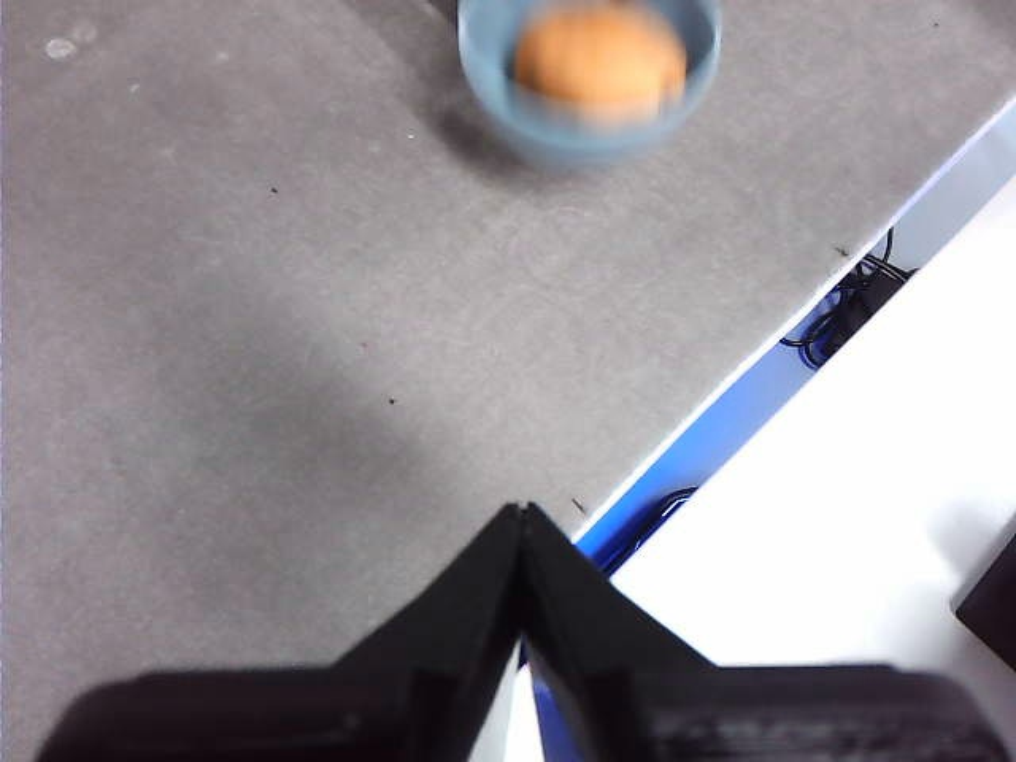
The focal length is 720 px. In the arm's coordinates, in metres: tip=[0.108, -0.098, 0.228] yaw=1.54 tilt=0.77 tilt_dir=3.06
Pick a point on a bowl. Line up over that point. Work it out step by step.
Bowl: pixel (589, 80)
Going straight down, the gripper lands at: (504, 642)
Error right in the image ≈ 0.044 m
Error up in the image ≈ 0.267 m
Image right, in the arm's axes = (cos(yaw), sin(yaw)) = (cos(1.54), sin(1.54)) = (0.031, 1.000)
Image up, in the arm's axes = (-sin(yaw), cos(yaw)) = (-1.000, 0.031)
Move = error right × image right + error up × image up = 0.044 × (0.031, 1.000) + 0.267 × (-1.000, 0.031) = (-0.266, 0.052) m
Goal = tip + move = (0.108, -0.098) + (-0.266, 0.052) = (-0.158, -0.046) m
Length of the move = √((-0.266)² + 0.052²) = 0.271 m
Already lined up (within 0.02 m)? 0.271 ≥ 0.02, so no
